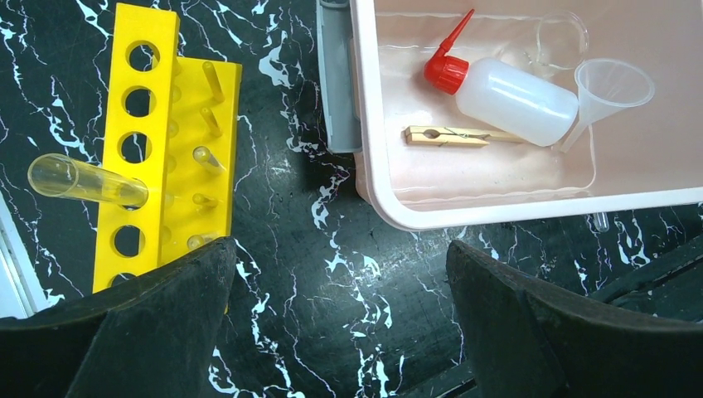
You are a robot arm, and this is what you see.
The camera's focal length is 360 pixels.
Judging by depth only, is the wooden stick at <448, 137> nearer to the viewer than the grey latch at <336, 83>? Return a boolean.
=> false
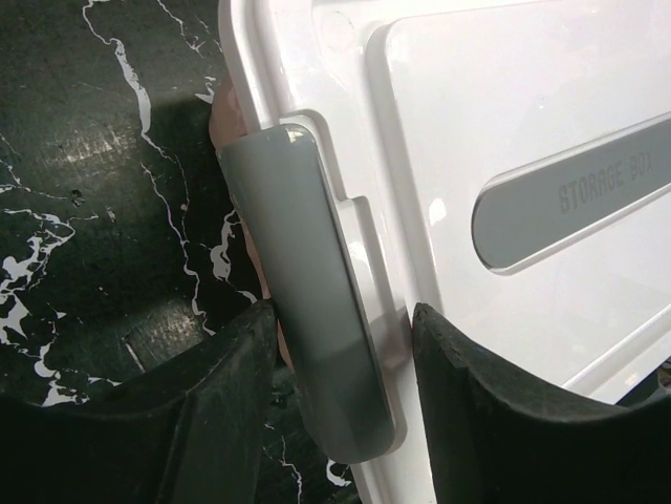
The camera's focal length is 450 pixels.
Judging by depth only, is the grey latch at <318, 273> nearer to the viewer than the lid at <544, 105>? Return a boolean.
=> true
